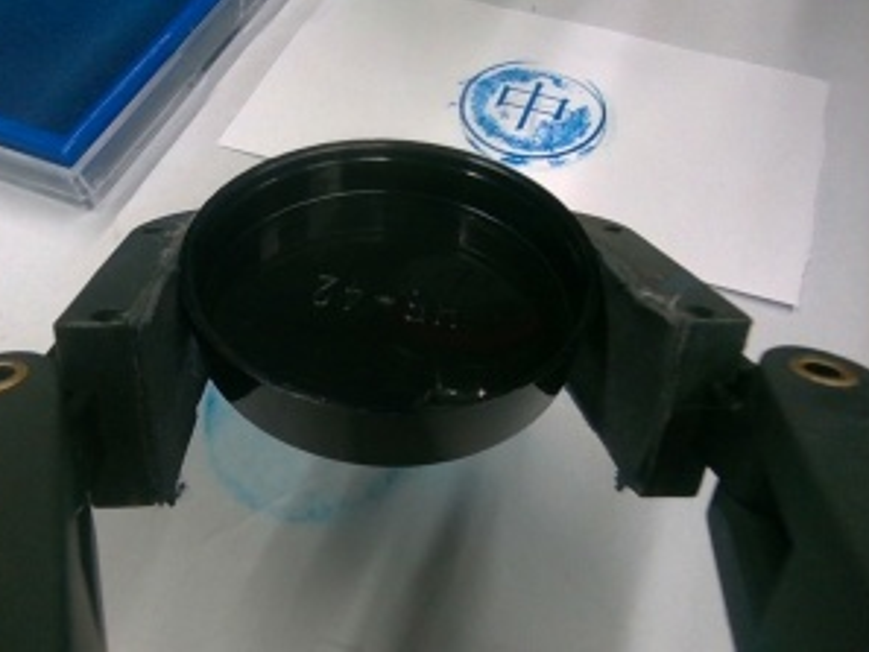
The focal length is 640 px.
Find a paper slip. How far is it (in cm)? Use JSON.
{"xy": [662, 141], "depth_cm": 16.6}
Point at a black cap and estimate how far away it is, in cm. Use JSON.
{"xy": [387, 314], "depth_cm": 8.4}
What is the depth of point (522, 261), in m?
0.087
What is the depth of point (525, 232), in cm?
8.8
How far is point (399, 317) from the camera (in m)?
0.084
